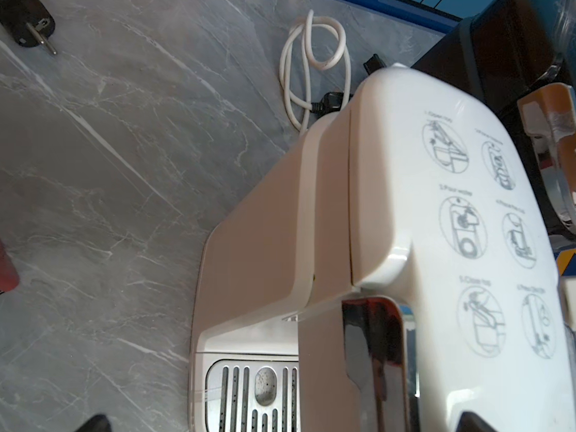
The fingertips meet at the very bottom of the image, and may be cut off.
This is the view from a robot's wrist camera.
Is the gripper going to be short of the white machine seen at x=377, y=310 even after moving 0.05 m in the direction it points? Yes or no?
no
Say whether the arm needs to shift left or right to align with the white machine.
Right.
